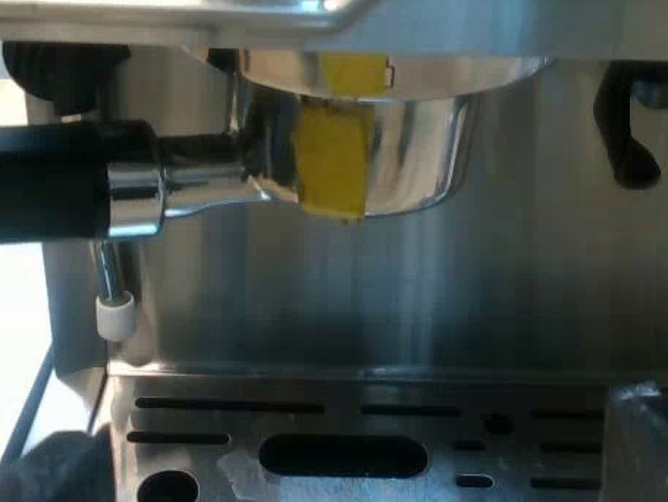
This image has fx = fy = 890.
range to the metal holder located at x=364, y=146 - 0.191 metres
true distance point x=601, y=184 to the drip tray located at x=474, y=410 - 0.091 metres
depth reading for the drip tray located at x=474, y=410 - 0.320 metres
lens-to-espresso machine located at x=563, y=269 distance - 0.311 metres
point x=204, y=256 vs point x=439, y=77 farther - point x=204, y=256
camera depth of point x=194, y=452 - 0.300 metres
sensor-to-point x=620, y=332 distance - 0.326 metres
